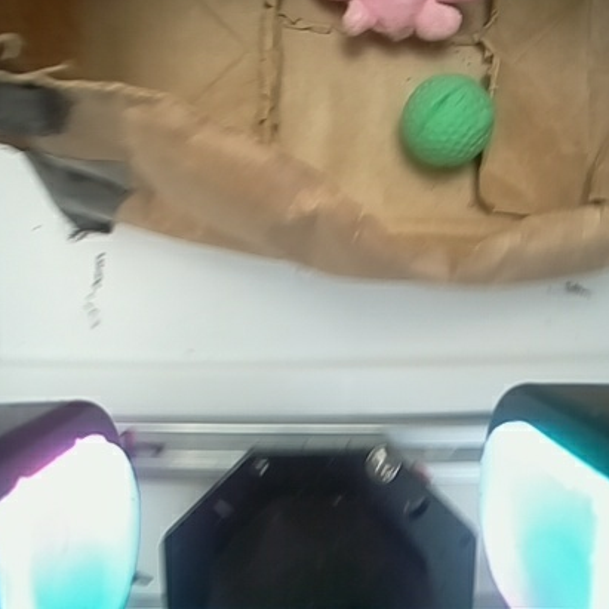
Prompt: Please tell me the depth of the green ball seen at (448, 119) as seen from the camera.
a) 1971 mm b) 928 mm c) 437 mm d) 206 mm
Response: d) 206 mm

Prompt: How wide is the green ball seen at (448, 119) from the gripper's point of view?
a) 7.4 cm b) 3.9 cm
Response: b) 3.9 cm

